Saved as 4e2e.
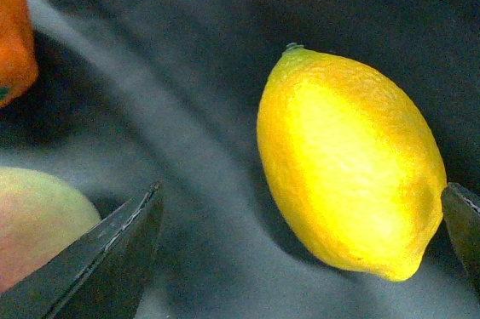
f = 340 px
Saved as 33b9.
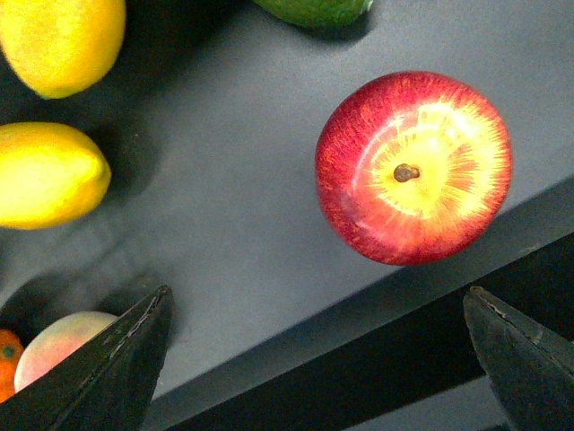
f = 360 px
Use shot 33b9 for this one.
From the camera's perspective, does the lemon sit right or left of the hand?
left
